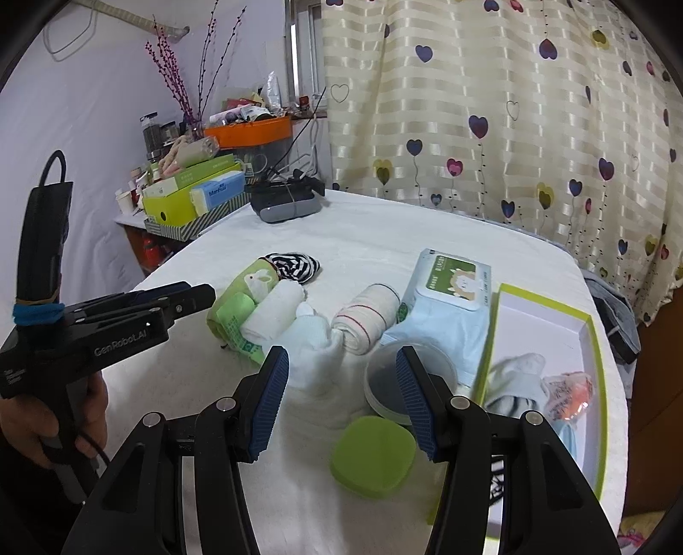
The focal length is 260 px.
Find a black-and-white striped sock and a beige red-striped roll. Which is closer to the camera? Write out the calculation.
Black-and-white striped sock: pixel (295, 265), depth ≈ 35.2 cm
Beige red-striped roll: pixel (366, 316), depth ≈ 24.5 cm
Comparison: 24.5 < 35.2
Closer: beige red-striped roll
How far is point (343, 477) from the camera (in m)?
0.12
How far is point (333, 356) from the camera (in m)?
0.22
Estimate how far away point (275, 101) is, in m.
0.71
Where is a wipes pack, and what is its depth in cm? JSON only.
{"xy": [448, 286], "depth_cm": 23.3}
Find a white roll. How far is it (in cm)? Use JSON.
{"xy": [273, 314], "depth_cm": 26.7}
